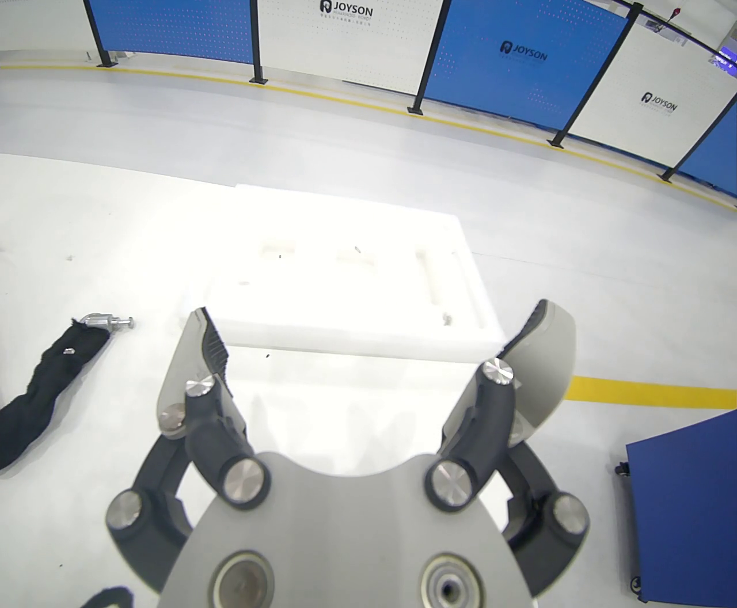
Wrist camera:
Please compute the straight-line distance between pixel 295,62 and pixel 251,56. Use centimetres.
38.8 cm
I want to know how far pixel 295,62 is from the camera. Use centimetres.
225.3 cm
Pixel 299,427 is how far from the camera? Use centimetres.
22.3 cm
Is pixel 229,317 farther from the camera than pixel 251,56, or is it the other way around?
pixel 251,56
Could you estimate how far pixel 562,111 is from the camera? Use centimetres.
239.5 cm
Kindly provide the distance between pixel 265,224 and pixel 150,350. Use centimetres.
16.9 cm
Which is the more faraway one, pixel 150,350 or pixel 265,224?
pixel 265,224
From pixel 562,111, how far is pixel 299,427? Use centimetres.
342.2 cm
